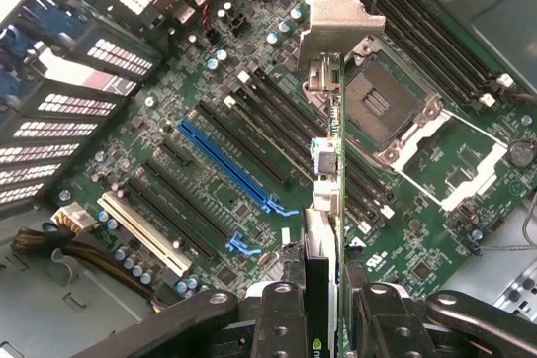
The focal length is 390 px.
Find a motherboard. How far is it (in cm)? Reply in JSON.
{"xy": [195, 182], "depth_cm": 30.7}
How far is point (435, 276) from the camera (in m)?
0.316
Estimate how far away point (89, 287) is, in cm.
27.2
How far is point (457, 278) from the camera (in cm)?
33.7
